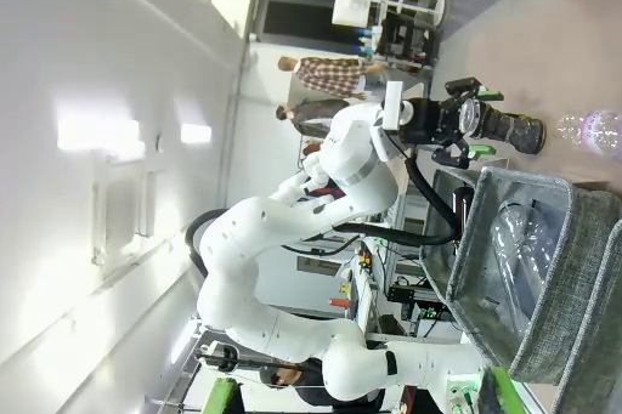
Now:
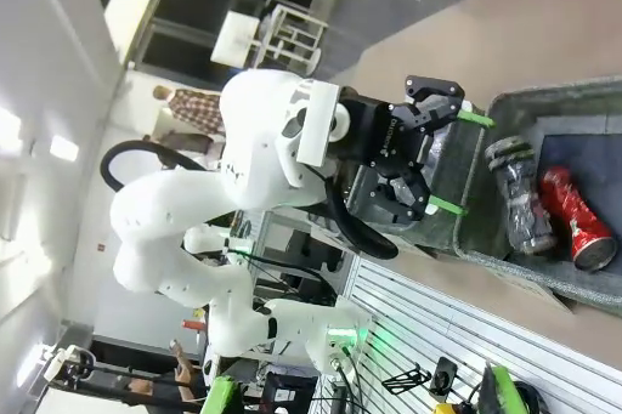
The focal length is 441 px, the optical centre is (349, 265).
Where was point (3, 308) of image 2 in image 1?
[149, 298]
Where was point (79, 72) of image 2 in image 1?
[195, 59]
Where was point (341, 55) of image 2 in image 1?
[467, 1]
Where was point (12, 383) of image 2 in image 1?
[166, 360]
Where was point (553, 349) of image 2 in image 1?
out of view
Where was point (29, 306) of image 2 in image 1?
[177, 290]
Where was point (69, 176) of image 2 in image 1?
[206, 159]
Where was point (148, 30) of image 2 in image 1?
[263, 0]
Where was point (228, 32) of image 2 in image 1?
out of view
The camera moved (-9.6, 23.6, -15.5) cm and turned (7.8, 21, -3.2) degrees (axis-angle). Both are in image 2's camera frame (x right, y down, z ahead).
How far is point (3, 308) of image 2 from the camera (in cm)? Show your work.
Match in image 1: (149, 298)
Lens distortion: too large to triangulate
Estimated depth: about 289.0 cm
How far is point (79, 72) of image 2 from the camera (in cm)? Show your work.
Match in image 1: (195, 59)
Lens distortion: too large to triangulate
Estimated depth: about 353.2 cm
